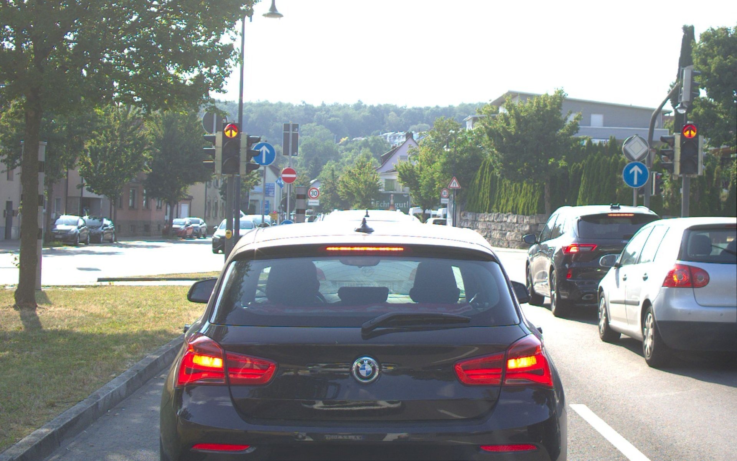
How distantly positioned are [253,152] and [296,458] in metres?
24.3

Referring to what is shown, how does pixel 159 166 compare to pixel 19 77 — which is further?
pixel 159 166

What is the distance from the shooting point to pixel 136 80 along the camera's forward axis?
16.6m

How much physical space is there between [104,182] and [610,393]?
227ft

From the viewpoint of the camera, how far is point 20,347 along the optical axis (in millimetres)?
13303

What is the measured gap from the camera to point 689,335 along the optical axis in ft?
40.2

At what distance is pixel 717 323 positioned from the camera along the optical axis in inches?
477

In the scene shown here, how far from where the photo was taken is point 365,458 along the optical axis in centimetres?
509

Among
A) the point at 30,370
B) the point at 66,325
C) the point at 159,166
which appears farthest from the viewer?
the point at 159,166

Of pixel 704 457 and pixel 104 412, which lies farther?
pixel 104 412

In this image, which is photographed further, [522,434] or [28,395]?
[28,395]

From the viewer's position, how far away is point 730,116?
53.3 metres

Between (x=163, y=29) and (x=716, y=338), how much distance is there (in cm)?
814

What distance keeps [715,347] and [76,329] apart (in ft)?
23.7

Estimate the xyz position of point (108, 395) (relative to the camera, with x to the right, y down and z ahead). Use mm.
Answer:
(-1958, 1278, 9976)

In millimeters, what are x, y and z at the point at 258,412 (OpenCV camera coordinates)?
(-422, 724, 5143)

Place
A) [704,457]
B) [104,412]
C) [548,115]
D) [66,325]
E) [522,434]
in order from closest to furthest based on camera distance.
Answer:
[522,434] < [704,457] < [104,412] < [66,325] < [548,115]

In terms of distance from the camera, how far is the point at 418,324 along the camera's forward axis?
556cm

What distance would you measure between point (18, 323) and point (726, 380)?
8556 mm

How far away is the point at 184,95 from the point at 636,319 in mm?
6769

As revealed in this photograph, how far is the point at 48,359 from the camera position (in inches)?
482

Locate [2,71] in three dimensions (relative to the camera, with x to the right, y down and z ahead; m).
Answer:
(-4.38, -1.84, 15.84)

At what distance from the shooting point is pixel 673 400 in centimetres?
1077
